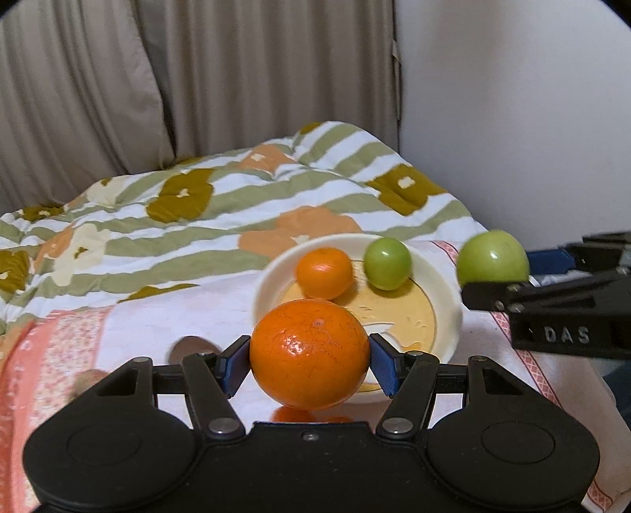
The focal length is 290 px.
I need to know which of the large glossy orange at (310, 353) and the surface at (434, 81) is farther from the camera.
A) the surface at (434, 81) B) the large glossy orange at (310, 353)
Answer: A
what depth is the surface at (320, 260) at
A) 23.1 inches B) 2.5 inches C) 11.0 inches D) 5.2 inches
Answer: C
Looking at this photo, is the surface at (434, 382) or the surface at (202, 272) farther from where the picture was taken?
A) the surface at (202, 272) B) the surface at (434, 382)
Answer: A
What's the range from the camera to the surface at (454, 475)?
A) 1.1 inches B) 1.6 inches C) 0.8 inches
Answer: B
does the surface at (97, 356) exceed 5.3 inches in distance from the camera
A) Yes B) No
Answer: A
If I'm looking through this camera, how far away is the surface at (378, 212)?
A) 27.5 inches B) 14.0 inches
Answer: A
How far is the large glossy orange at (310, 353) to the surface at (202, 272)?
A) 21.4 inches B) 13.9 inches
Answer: A
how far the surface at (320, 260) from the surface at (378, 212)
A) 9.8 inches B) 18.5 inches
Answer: B
